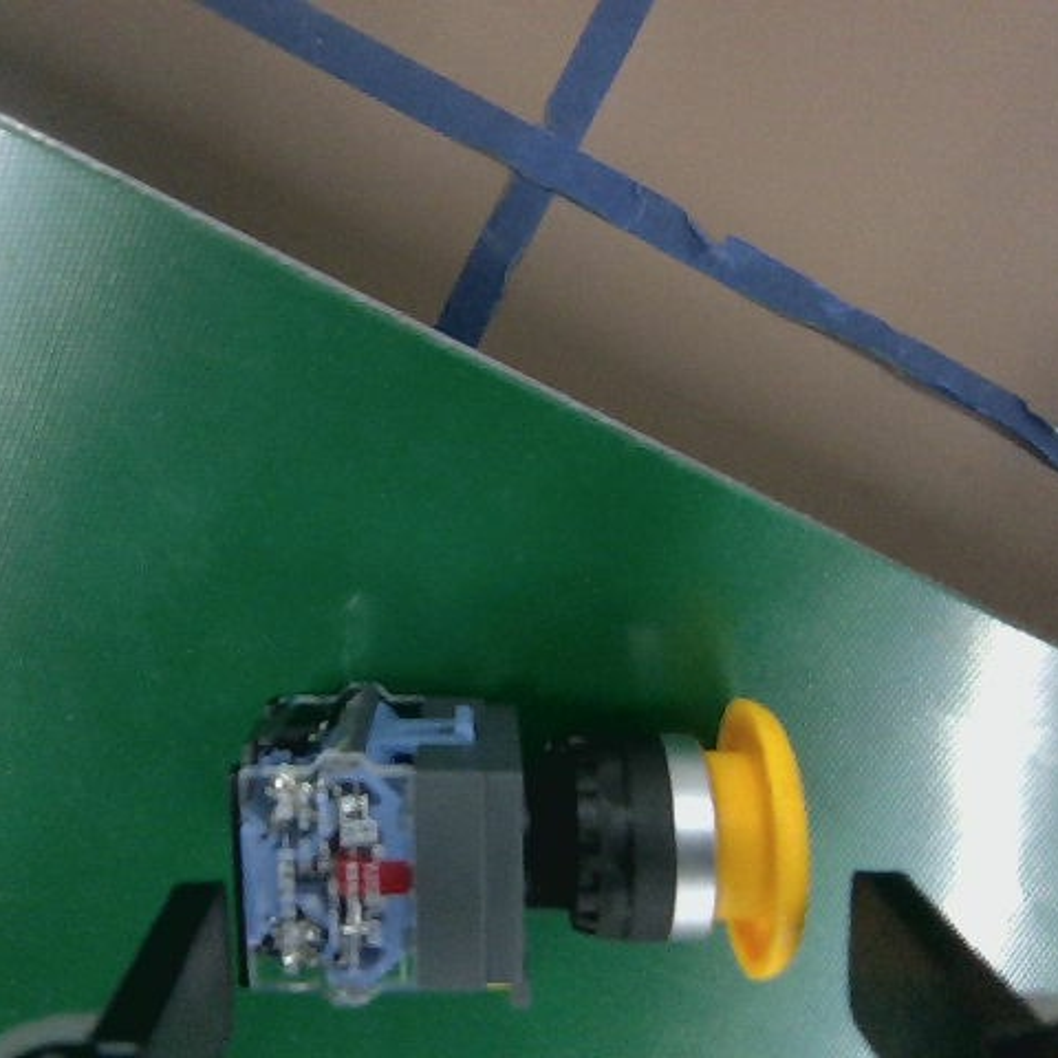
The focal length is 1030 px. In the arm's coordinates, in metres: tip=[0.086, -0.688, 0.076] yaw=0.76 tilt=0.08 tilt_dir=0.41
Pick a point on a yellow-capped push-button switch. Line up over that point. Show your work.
Yellow-capped push-button switch: at (494, 849)
Where the gripper would land: (531, 898)
Gap right in the image ≈ -0.008 m
Gap up in the image ≈ 0.020 m
Image right, in the arm's axes = (cos(yaw), sin(yaw)) = (cos(0.76), sin(0.76)) = (0.725, 0.689)
Image up, in the arm's axes = (-sin(yaw), cos(yaw)) = (-0.689, 0.725)
Move = gap right · image right + gap up · image up = -0.008 · (0.725, 0.689) + 0.020 · (-0.689, 0.725) = (-0.020, 0.009) m
Target = tip + move = (0.086, -0.688) + (-0.020, 0.009) = (0.066, -0.679) m
Distance to move = √((-0.020)² + 0.009²) = 0.022 m
Lined up already (within 0.02 m)? 0.022 ≥ 0.02, so no
